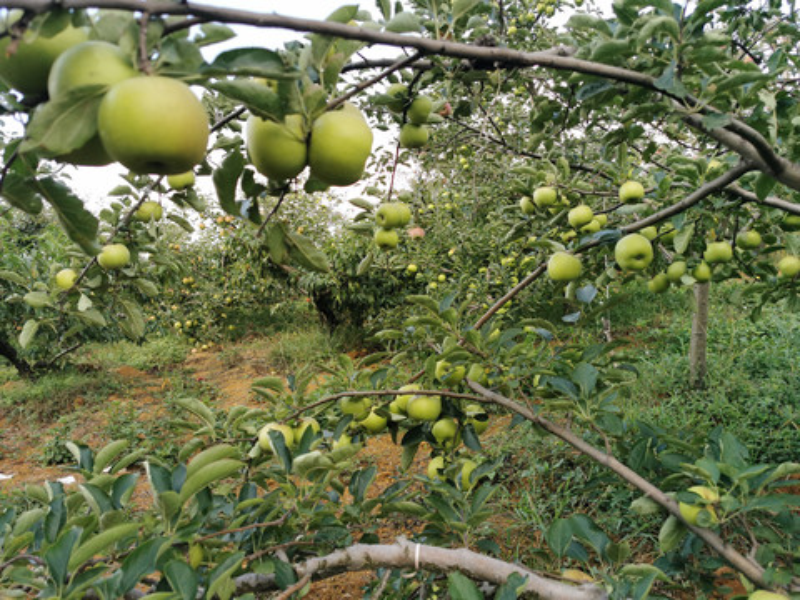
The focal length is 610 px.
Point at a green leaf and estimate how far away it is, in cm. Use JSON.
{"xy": [64, 122], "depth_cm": 43.6}
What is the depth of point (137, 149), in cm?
45.2
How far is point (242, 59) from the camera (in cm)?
47.4
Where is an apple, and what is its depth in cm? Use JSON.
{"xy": [154, 125], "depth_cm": 44.5}
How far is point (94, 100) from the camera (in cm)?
44.8
